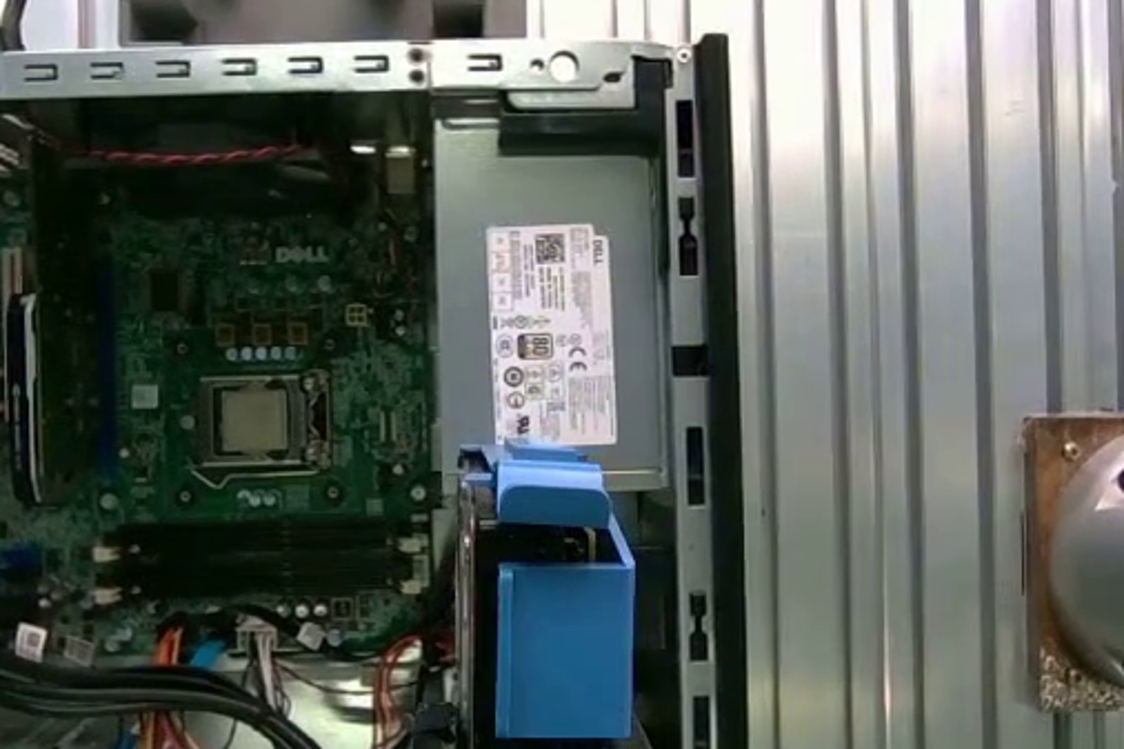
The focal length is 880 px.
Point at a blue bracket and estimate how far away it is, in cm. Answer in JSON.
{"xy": [563, 614], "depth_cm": 12.5}
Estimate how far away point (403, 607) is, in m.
0.446
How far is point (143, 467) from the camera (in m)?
0.441
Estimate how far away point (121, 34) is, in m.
0.418
